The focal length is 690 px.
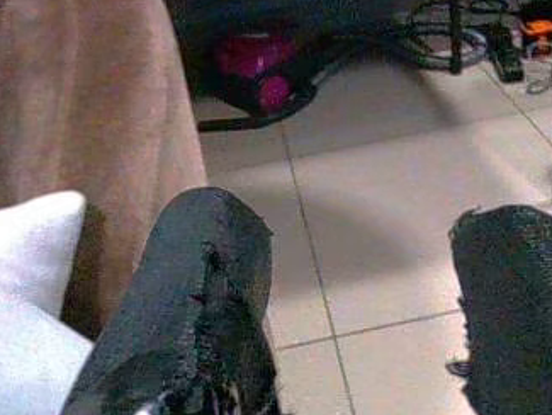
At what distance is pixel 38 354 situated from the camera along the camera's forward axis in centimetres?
26.1

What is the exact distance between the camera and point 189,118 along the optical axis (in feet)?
1.894

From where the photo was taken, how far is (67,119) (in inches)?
20.42

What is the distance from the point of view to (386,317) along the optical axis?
1.108 metres

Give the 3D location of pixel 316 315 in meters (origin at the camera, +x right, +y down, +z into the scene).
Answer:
(0.067, 0.175, 1.142)

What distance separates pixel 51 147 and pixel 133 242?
0.102 metres

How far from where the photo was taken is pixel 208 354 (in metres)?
0.066

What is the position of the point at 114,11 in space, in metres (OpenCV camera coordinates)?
(-0.136, -0.166, 0.580)

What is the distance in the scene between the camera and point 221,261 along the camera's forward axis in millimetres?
79

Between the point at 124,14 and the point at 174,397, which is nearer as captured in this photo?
the point at 174,397

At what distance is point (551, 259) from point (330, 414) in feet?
3.149

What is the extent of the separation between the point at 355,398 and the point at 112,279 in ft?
2.039

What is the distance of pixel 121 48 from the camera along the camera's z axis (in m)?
0.551

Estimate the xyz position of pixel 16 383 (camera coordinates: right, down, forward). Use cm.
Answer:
(-8.9, 6.0, 24.4)

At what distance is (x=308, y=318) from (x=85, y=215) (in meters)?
0.712

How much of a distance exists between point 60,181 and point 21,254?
2.75 inches

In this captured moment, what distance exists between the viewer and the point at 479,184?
4.314 feet

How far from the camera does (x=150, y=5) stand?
1.956ft
